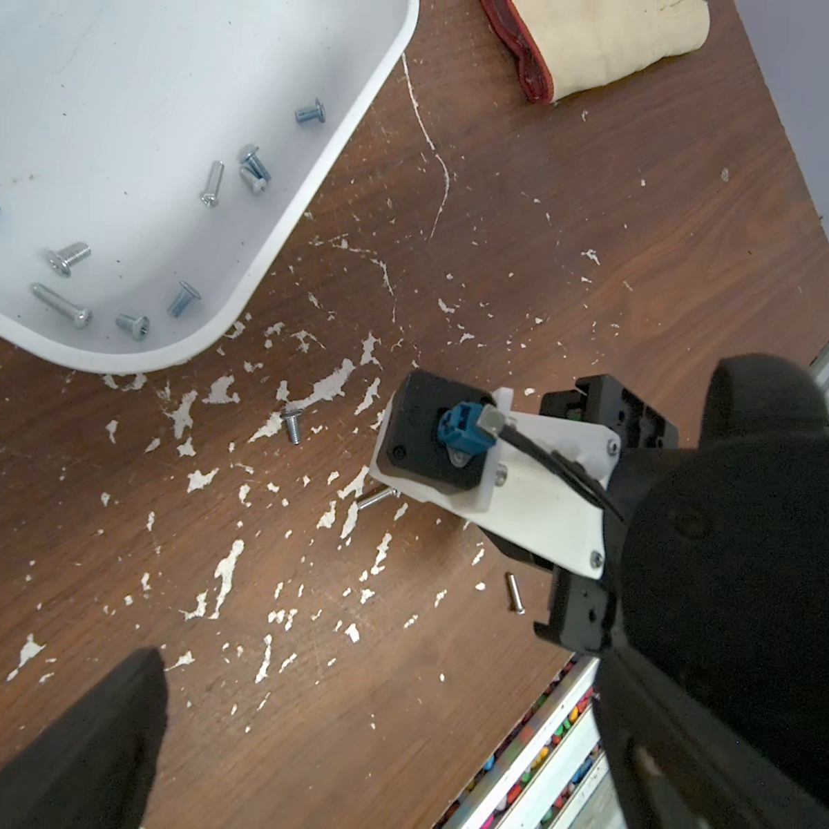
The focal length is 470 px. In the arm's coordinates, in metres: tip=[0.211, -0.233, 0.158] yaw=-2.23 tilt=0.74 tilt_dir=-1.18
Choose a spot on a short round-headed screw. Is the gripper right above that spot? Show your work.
Short round-headed screw: pixel (132, 323)
Spot straight below the gripper: (253, 566)
Error right in the picture ≈ -0.059 m
Error up in the picture ≈ 0.104 m
Picture right, in the arm's axes = (cos(yaw), sin(yaw)) = (cos(-2.23), sin(-2.23)) = (-0.612, -0.790)
Picture up, in the arm's axes = (-sin(yaw), cos(yaw)) = (0.790, -0.612)
Move = error right × picture right + error up × picture up = -0.059 × (-0.612, -0.790) + 0.104 × (0.790, -0.612) = (0.118, -0.017) m
New position = tip + move = (0.211, -0.233) + (0.118, -0.017) = (0.329, -0.250) m
Distance to move = √(0.118² + (-0.017)²) = 0.119 m
Lined up (within 0.02 m)? 0.119 ≥ 0.02, so no
